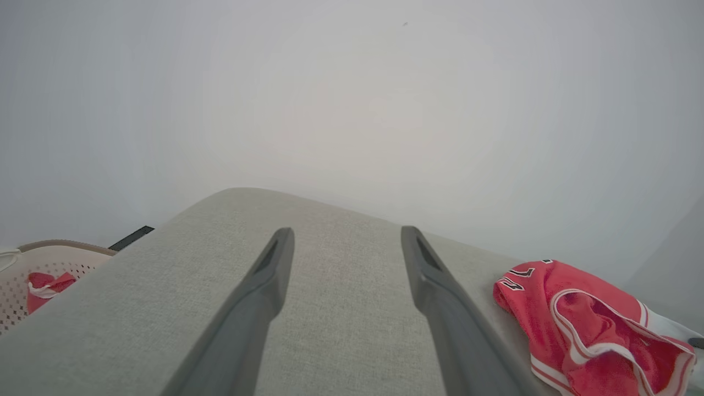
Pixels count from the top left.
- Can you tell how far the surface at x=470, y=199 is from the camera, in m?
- ~0.622m
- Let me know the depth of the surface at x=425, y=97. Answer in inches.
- ~21.2in
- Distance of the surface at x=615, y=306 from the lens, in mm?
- ~252mm
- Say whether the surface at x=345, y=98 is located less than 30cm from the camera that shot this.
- No
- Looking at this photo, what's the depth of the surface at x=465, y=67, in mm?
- ~509mm
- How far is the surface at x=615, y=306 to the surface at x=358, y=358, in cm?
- ~25.6cm
